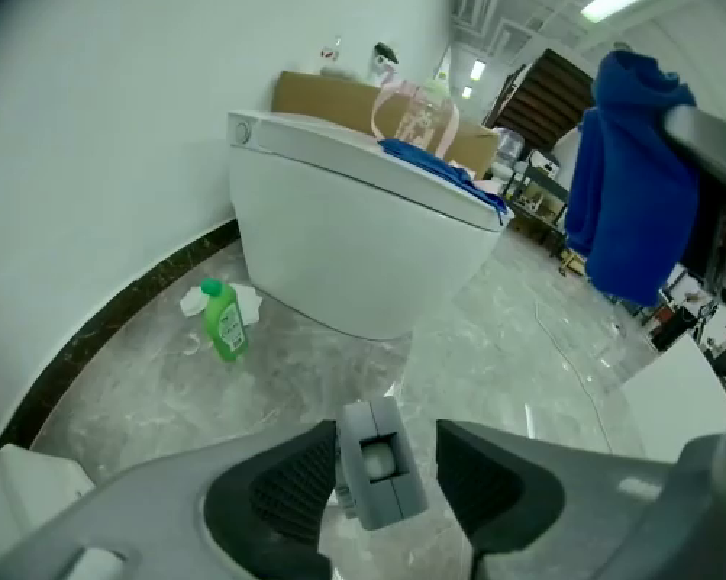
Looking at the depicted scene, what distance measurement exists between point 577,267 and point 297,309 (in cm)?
365.5

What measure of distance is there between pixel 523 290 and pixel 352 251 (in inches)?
53.73

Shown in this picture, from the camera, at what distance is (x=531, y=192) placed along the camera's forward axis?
2.684m

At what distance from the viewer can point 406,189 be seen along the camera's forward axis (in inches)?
14.00

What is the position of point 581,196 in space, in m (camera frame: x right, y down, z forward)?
(0.142, -0.068, 0.101)

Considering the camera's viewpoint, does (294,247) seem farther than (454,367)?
No

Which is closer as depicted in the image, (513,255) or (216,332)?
(216,332)

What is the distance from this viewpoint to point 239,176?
46.4 centimetres

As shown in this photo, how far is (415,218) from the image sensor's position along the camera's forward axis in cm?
38.1

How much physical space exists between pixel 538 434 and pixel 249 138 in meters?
1.136

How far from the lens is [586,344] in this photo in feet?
3.272

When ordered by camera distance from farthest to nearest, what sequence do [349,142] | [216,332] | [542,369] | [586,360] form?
[586,360]
[542,369]
[216,332]
[349,142]

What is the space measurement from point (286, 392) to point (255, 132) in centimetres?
57.2

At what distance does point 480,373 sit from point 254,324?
747mm

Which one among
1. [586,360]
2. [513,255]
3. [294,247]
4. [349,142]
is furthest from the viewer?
[513,255]

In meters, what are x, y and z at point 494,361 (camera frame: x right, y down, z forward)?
(0.498, 0.267, 0.709)

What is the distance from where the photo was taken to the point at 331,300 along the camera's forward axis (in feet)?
1.927

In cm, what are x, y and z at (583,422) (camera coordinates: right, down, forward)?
(90.5, 53.4, 53.7)

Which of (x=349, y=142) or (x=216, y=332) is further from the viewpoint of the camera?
(x=216, y=332)

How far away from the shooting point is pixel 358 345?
0.640 metres

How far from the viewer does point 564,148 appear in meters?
2.687

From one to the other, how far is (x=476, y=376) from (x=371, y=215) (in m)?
0.609

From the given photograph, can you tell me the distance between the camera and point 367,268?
18.96 inches
